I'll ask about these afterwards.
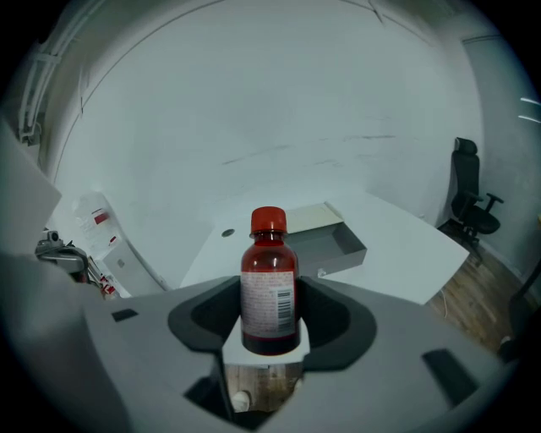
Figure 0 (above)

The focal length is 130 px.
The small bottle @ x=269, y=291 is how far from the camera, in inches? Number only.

2.9

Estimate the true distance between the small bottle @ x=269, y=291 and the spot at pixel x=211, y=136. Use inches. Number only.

24.6

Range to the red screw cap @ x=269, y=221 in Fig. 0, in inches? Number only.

3.7

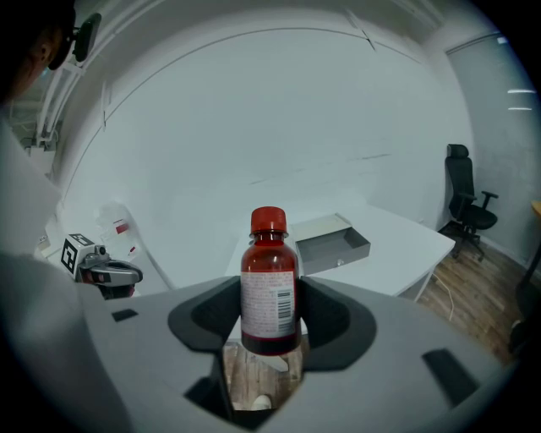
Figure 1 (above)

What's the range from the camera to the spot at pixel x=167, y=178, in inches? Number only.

25.9

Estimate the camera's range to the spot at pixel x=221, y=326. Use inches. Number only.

2.7

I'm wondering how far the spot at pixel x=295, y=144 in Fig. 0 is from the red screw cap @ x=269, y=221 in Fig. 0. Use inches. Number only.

20.4

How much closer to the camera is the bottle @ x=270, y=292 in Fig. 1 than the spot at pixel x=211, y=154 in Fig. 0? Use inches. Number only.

16.8

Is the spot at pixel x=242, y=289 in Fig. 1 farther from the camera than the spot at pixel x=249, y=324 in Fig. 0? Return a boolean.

true

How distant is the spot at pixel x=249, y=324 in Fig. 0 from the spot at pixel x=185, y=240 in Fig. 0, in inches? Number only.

32.3

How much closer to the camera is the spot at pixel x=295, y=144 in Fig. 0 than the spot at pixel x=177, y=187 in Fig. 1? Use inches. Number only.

6.9

